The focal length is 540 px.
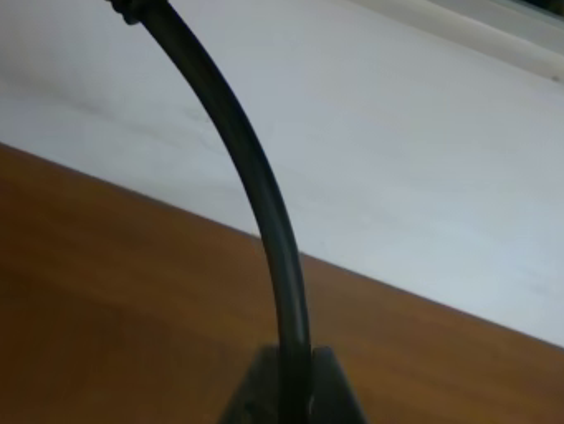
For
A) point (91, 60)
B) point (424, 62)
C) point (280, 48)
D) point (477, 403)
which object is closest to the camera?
point (424, 62)

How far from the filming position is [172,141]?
61.5 cm

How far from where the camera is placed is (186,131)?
59.7 cm

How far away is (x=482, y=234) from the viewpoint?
59.9cm

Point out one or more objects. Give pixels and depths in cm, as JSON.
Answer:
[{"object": "white wall", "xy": [521, 199], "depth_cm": 54.4}]

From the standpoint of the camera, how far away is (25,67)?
58.5cm

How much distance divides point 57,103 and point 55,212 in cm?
13.3

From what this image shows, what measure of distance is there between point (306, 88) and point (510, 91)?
0.602 feet

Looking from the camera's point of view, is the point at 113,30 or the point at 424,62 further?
the point at 113,30

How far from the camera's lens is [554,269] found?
0.610m

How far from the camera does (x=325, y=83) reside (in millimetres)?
498

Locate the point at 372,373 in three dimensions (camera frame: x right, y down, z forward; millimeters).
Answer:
(108, 189, 639)

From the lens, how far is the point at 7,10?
0.531 m

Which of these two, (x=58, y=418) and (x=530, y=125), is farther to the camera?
(x=58, y=418)

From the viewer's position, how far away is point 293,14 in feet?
1.475

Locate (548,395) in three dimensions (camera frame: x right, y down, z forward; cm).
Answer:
(34.0, 23.3, 67.9)

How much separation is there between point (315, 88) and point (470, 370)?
0.413m

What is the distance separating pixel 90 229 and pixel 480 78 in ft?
1.553
